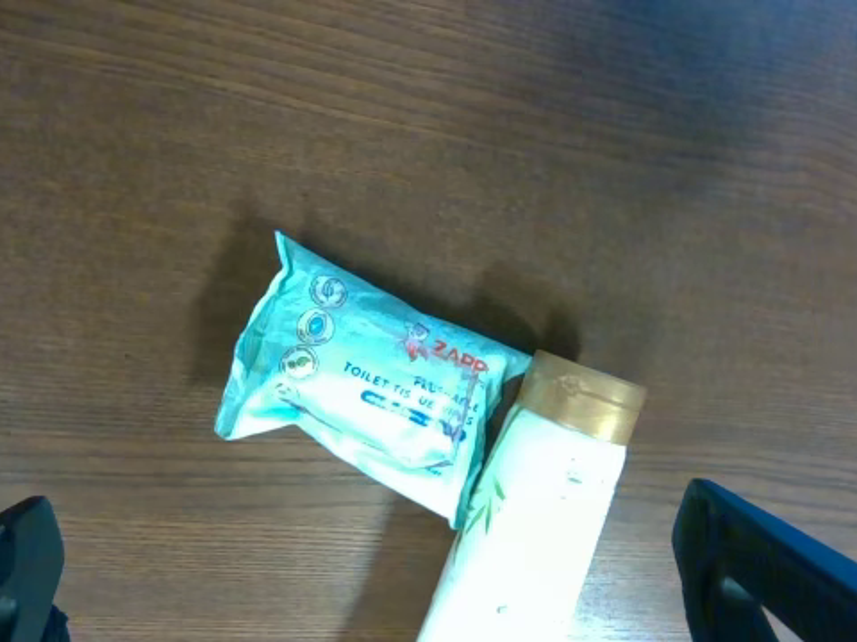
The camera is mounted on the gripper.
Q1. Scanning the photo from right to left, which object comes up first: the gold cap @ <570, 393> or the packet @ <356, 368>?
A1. the gold cap

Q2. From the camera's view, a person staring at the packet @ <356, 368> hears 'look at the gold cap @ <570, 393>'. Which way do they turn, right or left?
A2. right

